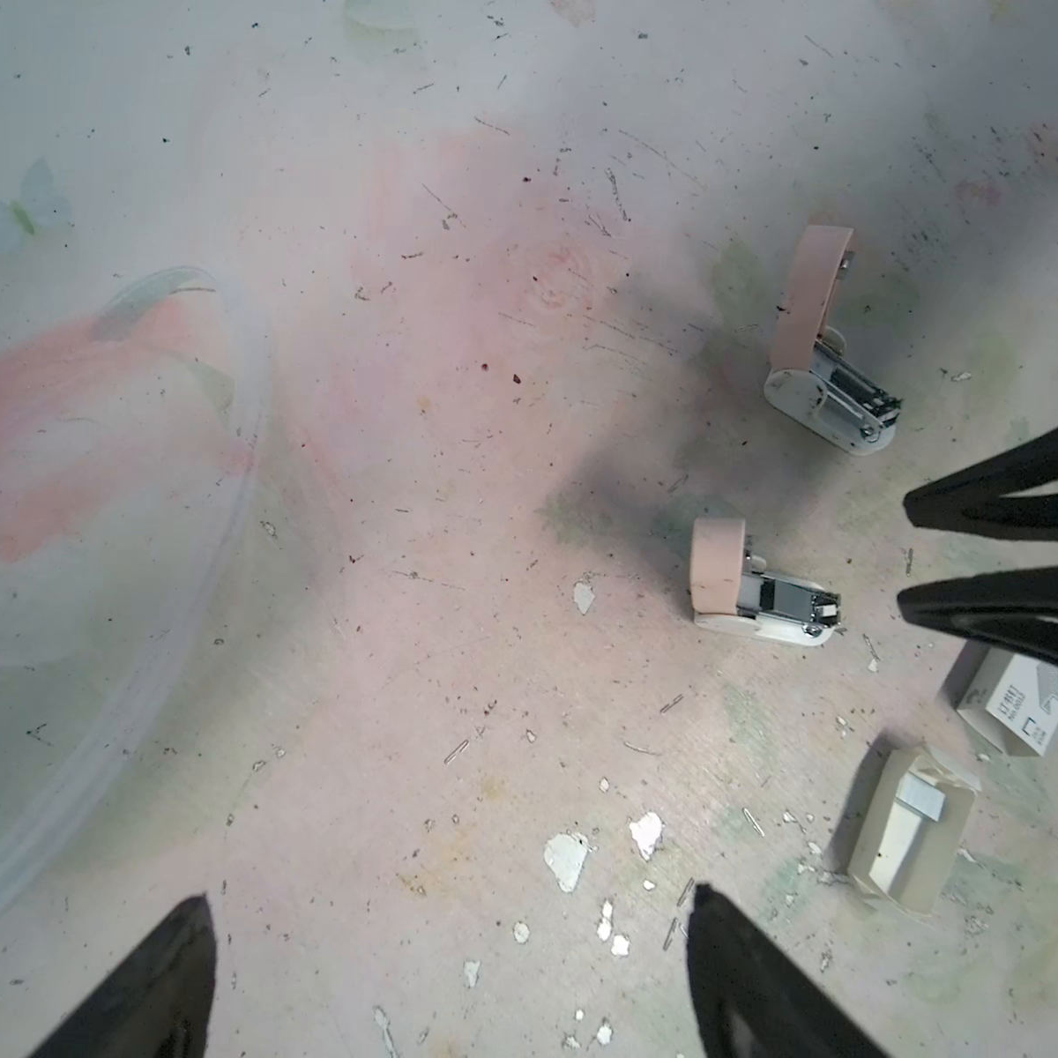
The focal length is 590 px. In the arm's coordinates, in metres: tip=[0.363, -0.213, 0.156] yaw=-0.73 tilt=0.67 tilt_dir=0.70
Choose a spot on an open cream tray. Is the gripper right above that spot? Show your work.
Open cream tray: at (907, 852)
Spot straight below the gripper: (400, 790)
Error right in the image ≈ 0.216 m
Error up in the image ≈ -0.027 m
Image right, in the arm's axes = (cos(yaw), sin(yaw)) = (cos(-0.73), sin(-0.73)) = (0.745, -0.667)
Image up, in the arm's axes = (-sin(yaw), cos(yaw)) = (0.667, 0.745)
Move = error right × image right + error up × image up = 0.216 × (0.745, -0.667) + (-0.027) × (0.667, 0.745) = (0.143, -0.164) m
Target = tip + move = (0.363, -0.213) + (0.143, -0.164) = (0.506, -0.377) m
Distance to move = √(0.143² + (-0.164)²) = 0.218 m
Lined up (within 0.02 m)? 0.218 ≥ 0.02, so no
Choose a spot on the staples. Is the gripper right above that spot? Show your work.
Staples: at (925, 800)
Spot straight below the gripper: (400, 790)
Error right in the image ≈ 0.225 m
Error up in the image ≈ -0.008 m
Image right, in the arm's axes = (cos(yaw), sin(yaw)) = (cos(-0.73), sin(-0.73)) = (0.745, -0.667)
Image up, in the arm's axes = (-sin(yaw), cos(yaw)) = (0.667, 0.745)
Move = error right × image right + error up × image up = 0.225 × (0.745, -0.667) + (-0.008) × (0.667, 0.745) = (0.162, -0.156) m
Target = tip + move = (0.363, -0.213) + (0.162, -0.156) = (0.525, -0.369) m
Distance to move = √(0.162² + (-0.156)²) = 0.225 m
Lined up (within 0.02 m)? 0.225 ≥ 0.02, so no
